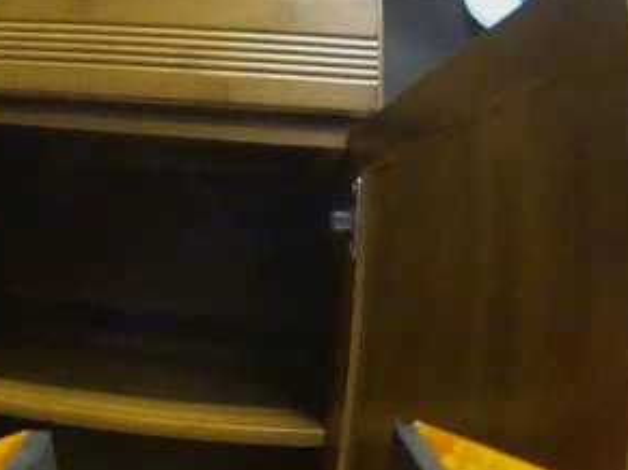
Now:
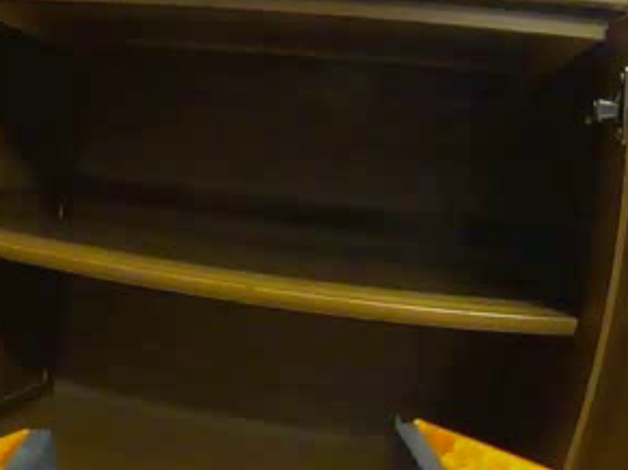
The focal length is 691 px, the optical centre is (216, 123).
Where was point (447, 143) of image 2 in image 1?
[230, 242]
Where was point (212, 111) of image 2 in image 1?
out of view
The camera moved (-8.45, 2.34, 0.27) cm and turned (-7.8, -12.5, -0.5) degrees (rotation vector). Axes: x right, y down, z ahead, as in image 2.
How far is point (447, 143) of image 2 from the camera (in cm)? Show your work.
In image 1: (230, 242)
Lens distortion: too large to triangulate
Depth: about 79.6 cm
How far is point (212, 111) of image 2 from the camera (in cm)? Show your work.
In image 1: out of view, so can't triangulate
Depth: about 86.0 cm
